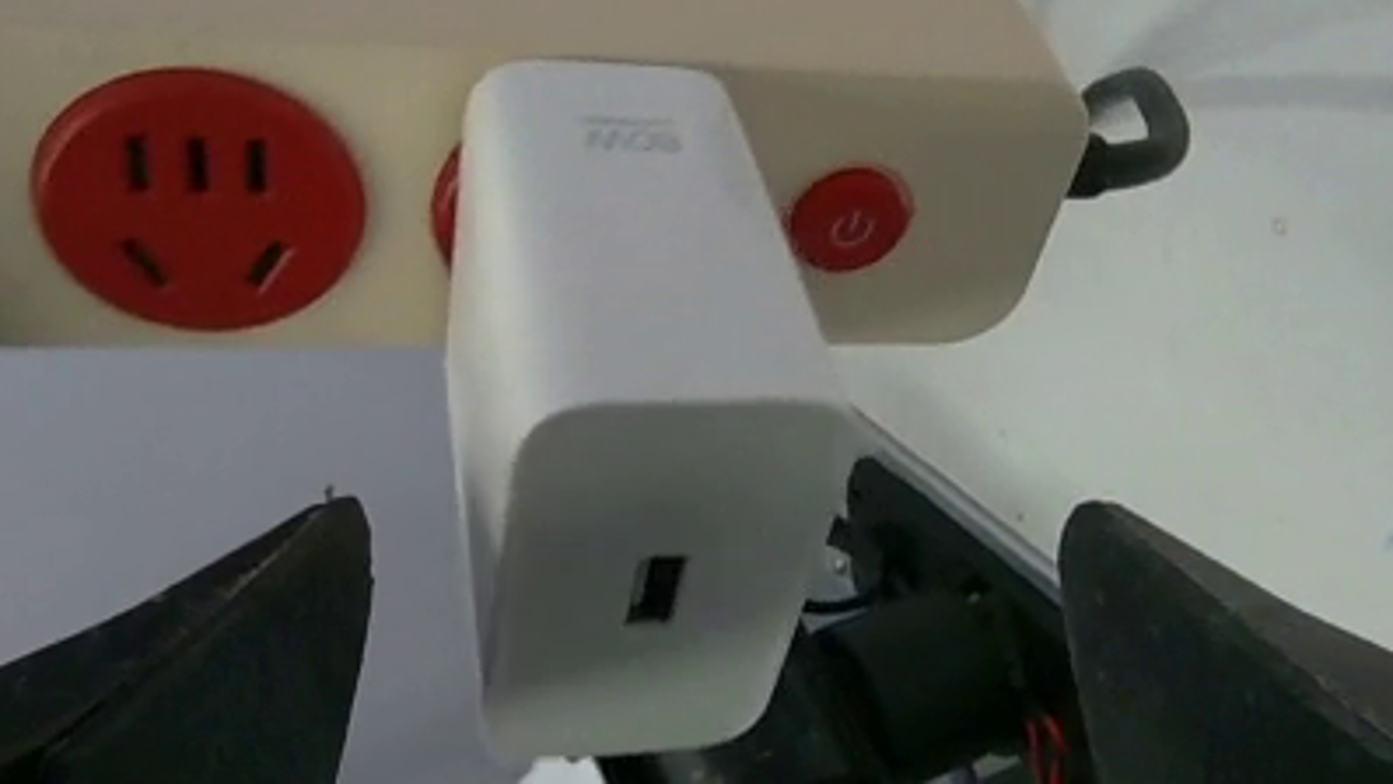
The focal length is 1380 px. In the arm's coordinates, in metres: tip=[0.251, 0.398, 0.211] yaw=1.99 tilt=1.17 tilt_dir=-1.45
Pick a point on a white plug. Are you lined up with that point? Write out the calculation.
White plug: pixel (649, 411)
Where the gripper would land if lowered vertically: (715, 537)
Gap right in the picture: about 0.015 m, after correcting for the viewing angle (in raw pixels, the point is left of the landing spot)
Gap up in the picture: about 0.031 m
Picture right, in the arm's axes = (cos(yaw), sin(yaw)) = (cos(1.99), sin(1.99)) = (-0.407, 0.913)
Picture up, in the arm's axes = (-sin(yaw), cos(yaw)) = (-0.913, -0.407)
Move = gap right * picture right + gap up * picture up = 0.015 * (-0.407, 0.913) + 0.031 * (-0.913, -0.407) = (-0.034, 0.001) m
Goal = tip + move = (0.251, 0.398) + (-0.034, 0.001) = (0.217, 0.399) m
Length of the move = sqrt((-0.034)^2 + 0.001^2) = 0.034 m
Lined up (within 0.02 m)? 0.034 >= 0.02, so no
